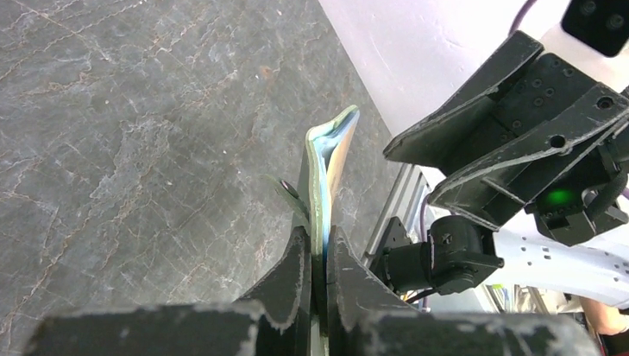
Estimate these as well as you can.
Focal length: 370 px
[request] Report the depth value at pixel x=167, y=216.
[reply] In this image, the depth of pixel x=167, y=216 is roughly 30cm.
[request] Measure the straight-line distance from pixel x=167, y=216 to pixel x=265, y=198.
[reply] Pixel x=265, y=198 lies at a distance from pixel x=167, y=216 of about 11cm.
[request] Distance of pixel x=444, y=79 from the lens?
[reply] Looking through the camera, pixel x=444, y=79 is about 66cm away.
[request] Pixel x=221, y=118 is how far from the camera?
[reply] The range from the camera to pixel x=221, y=118 is 38cm.
[request] Find the distance between pixel x=210, y=171 and the camera.
[reply] Pixel x=210, y=171 is at a depth of 34cm.
[request] How far is pixel x=444, y=79 to pixel x=366, y=117?
[reply] The distance of pixel x=444, y=79 from pixel x=366, y=117 is about 16cm.
[request] When you look at this picture and think about how far things are from the camera, which would you say is nearer, pixel x=108, y=157 or pixel x=265, y=198?
[reply] Between pixel x=108, y=157 and pixel x=265, y=198, the one closer to the camera is pixel x=108, y=157.
[request] How far from the camera would you say pixel x=366, y=117 is?
[reply] In camera coordinates, pixel x=366, y=117 has a depth of 65cm.
